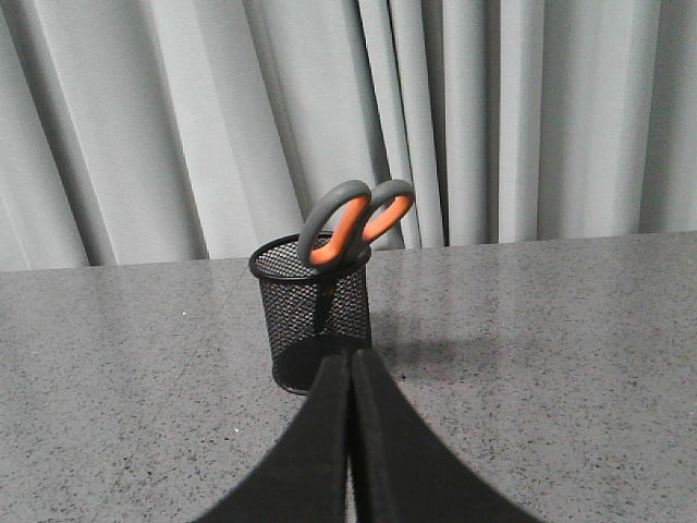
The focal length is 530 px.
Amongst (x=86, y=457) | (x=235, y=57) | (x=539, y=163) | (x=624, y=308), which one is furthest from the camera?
(x=539, y=163)

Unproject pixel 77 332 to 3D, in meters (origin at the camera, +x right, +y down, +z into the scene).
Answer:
(-0.261, 0.078, 0.511)

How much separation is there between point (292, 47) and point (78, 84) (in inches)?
9.44

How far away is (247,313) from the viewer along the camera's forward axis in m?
0.52

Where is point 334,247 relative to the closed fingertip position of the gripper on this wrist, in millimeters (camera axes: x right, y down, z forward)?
(-12, -33, 214)

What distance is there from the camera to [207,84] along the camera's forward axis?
23.05 inches

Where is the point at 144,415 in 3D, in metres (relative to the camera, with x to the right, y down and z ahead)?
(-0.148, 0.118, 0.382)

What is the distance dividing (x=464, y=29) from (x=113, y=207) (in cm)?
45.2

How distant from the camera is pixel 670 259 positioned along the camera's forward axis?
1.756 feet

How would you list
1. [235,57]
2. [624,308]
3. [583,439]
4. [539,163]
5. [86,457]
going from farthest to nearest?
1. [539,163]
2. [235,57]
3. [624,308]
4. [86,457]
5. [583,439]

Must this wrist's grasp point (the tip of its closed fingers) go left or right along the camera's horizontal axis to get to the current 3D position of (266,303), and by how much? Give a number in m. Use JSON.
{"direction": "left", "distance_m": 0.061}

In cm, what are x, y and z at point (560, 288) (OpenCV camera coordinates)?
(19.4, 3.5, 50.1)

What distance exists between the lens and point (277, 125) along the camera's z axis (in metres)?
0.63

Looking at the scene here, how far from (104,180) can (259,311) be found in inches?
10.91

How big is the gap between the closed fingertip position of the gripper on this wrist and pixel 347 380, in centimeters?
2.1

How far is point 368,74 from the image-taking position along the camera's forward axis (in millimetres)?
592

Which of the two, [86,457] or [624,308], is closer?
[86,457]

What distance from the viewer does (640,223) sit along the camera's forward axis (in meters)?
0.64

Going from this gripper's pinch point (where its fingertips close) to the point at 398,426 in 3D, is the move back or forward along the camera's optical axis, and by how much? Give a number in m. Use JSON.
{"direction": "back", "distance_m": 0.035}

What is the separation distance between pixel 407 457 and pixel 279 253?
1.144ft

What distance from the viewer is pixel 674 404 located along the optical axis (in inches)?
13.45

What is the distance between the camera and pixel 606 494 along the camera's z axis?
283 millimetres

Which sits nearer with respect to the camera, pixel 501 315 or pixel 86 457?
pixel 86 457

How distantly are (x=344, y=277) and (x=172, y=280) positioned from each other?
0.32m

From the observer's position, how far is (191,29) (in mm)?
567

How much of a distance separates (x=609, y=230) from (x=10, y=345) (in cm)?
63.7

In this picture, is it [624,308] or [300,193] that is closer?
[624,308]
